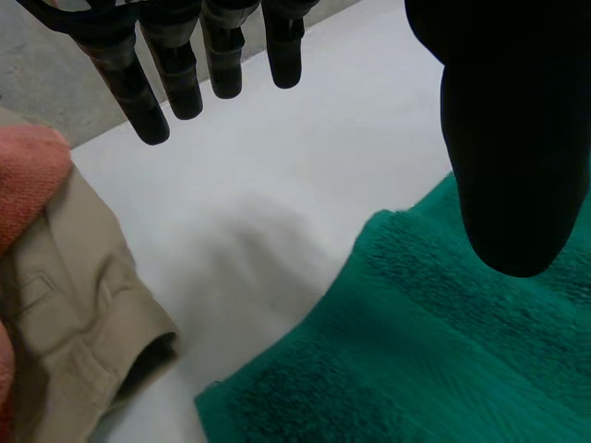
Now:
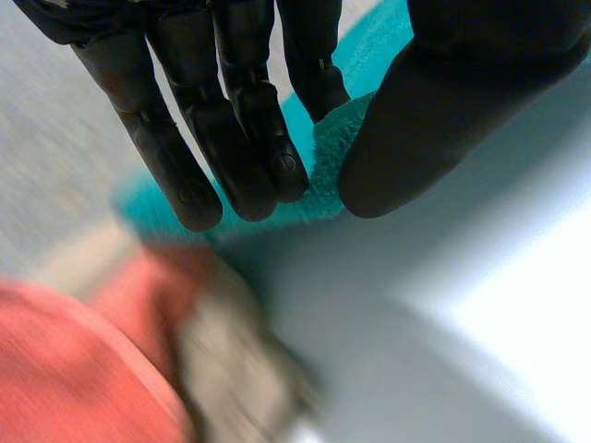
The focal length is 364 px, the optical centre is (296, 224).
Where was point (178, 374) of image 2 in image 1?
[21, 321]
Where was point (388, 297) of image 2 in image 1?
[279, 259]
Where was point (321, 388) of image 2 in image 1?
[197, 343]
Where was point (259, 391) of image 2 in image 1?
[124, 342]
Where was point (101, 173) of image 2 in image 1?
out of view
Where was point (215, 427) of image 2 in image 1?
[62, 382]
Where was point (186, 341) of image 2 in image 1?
[39, 283]
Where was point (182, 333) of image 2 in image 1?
[34, 274]
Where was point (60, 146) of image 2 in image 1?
out of view
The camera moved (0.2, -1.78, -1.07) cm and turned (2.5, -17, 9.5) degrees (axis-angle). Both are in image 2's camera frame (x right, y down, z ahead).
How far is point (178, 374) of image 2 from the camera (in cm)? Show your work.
In image 1: (21, 321)
Lens distortion: small
With the camera's turn undone = (21, 321) rotated by (-2.5, 17, -9.5) degrees = (177, 353)
Parallax in y = 353 − 374 = -21 px
Pixels from centre = 353 − 224 = 129 px
Depth = (focal length × move down − pixels from centre × move ahead) ÷ parallax = (364 × (-1.78) − 129 × (-1.07)) ÷ (-21) = (-647.92 − (-138.03)) ÷ (-21) = -509.89 ÷ (-21) = 24.3 cm
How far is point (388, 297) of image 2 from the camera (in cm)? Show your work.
In image 1: (279, 259)
Lens distortion: small
With the camera's turn undone = (279, 259) rotated by (-2.5, 17, -9.5) degrees = (396, 270)
Parallax in y = 270 − 297 = -27 px
Pixels from centre = 270 − 224 = 46 px
Depth = (focal length × move down − pixels from centre × move ahead) ÷ parallax = (364 × (-1.78) − 46 × (-1.07)) ÷ (-27) = (-647.92 − (-49.22)) ÷ (-27) = -598.7 ÷ (-27) = 22.2 cm
